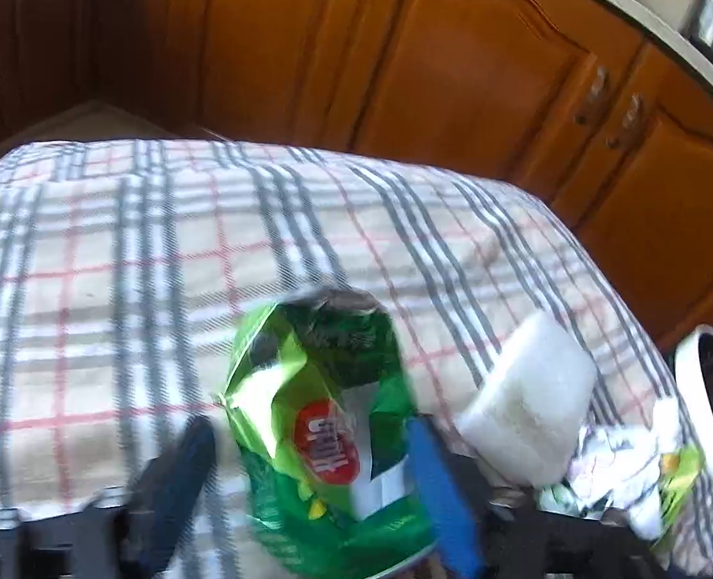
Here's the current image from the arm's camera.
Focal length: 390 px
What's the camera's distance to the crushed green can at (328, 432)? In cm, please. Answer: 10.0 centimeters from the camera.
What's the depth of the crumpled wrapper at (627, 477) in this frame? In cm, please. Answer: It's about 11.6 centimeters away.
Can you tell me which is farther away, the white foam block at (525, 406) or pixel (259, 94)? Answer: Farther: pixel (259, 94)
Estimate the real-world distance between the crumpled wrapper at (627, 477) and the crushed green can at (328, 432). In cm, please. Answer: It comes to 12.3 centimeters.
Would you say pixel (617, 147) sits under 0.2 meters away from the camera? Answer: No.
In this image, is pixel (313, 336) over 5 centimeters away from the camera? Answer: Yes.
